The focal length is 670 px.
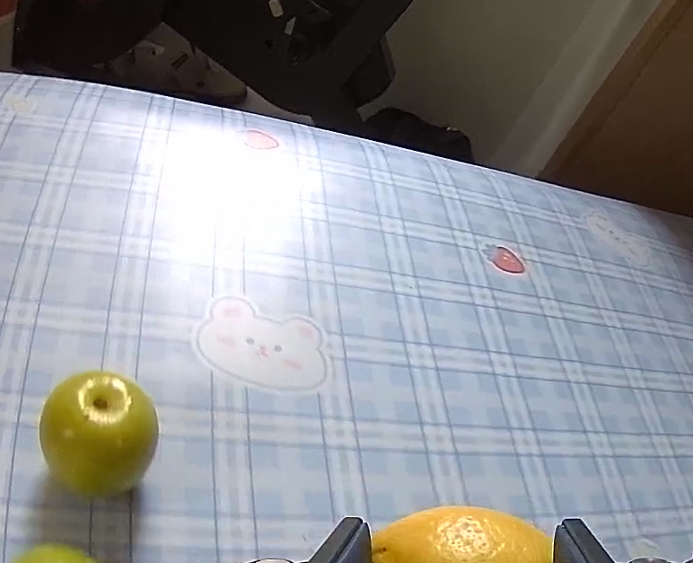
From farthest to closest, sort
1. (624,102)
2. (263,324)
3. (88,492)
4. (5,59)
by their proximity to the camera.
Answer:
(5,59) > (624,102) > (263,324) > (88,492)

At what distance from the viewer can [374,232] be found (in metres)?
0.406

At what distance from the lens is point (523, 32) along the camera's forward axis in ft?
3.796

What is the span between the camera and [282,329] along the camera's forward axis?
13.03 inches

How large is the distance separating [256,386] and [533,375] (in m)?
0.160

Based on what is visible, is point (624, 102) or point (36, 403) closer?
point (36, 403)

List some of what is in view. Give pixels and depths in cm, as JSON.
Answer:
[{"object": "green apple-like fruit", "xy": [99, 431], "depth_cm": 22.0}, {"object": "desk", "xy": [563, 326], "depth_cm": 40.5}]

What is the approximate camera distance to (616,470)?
0.337m

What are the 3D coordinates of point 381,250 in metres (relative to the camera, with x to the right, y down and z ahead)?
(0.021, -0.019, 0.397)

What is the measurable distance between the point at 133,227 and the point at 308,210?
0.107m

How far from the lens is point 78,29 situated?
106.4 centimetres

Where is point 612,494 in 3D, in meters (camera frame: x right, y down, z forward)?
(0.141, 0.113, 0.325)

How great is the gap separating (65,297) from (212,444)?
0.103 meters

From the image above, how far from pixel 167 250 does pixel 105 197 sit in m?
0.053

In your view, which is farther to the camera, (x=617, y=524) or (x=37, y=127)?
(x=37, y=127)

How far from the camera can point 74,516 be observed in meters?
0.233

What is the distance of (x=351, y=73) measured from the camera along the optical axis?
3.302 ft

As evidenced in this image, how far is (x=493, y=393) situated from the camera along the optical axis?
347mm
